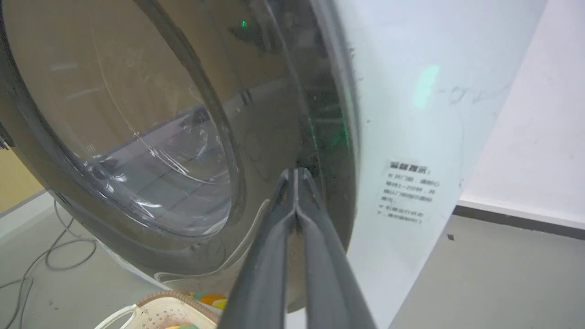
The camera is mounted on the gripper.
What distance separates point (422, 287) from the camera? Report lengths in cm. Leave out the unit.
53.7
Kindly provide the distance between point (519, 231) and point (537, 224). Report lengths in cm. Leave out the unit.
7.3
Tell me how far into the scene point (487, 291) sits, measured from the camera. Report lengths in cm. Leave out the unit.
52.0
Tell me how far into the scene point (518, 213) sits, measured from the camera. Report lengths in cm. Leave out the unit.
65.4
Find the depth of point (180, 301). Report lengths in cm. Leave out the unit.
37.9
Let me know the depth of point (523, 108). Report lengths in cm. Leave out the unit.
51.0
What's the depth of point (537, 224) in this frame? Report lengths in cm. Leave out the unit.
65.6
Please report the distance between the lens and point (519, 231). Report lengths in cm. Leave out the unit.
65.1
